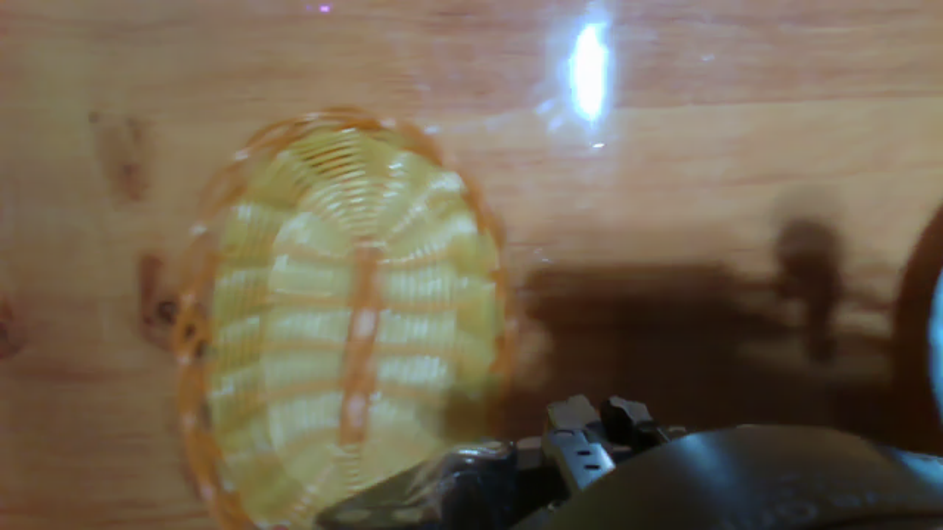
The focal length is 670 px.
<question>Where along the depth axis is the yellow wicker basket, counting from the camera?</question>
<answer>32.0 centimeters.</answer>
